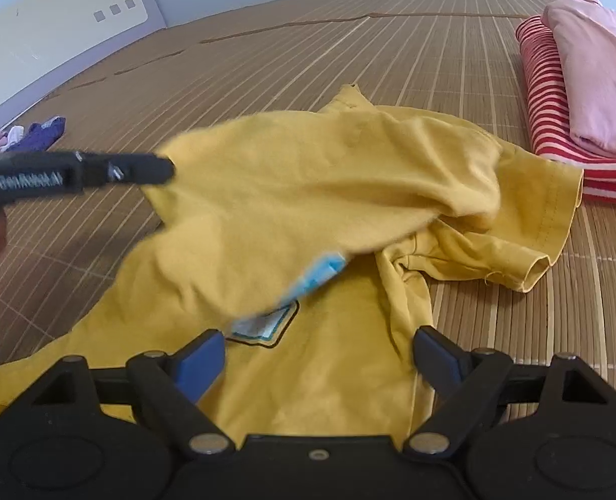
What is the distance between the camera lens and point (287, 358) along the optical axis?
6.32 inches

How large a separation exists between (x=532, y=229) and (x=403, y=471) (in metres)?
0.163

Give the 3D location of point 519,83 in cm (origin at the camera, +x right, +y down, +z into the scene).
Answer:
(21.5, -17.1, 31.0)

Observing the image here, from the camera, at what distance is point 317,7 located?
891mm

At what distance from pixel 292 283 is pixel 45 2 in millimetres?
1964

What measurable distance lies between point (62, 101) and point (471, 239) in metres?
1.263

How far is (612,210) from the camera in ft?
0.562

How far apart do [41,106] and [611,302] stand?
1.578 meters

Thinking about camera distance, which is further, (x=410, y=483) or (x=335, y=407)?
(x=335, y=407)

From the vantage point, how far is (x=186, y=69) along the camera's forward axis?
645 mm

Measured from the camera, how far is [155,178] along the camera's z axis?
0.201 meters

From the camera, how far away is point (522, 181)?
176mm

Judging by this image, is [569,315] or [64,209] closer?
[569,315]

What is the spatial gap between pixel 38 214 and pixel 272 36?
560 millimetres

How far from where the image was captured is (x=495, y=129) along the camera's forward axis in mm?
255

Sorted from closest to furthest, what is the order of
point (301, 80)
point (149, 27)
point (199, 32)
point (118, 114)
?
point (301, 80) < point (118, 114) < point (199, 32) < point (149, 27)

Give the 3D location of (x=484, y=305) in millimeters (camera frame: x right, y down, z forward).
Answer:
(81, 26, 157)

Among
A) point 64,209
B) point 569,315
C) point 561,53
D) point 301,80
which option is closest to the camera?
point 569,315

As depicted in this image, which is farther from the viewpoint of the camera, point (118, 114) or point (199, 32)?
point (199, 32)

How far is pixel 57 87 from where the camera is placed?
49.87 inches

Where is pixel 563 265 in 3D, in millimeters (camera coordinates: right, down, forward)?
(130, 8, 158)

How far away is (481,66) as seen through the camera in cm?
35.6

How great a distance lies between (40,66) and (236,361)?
178.2 cm
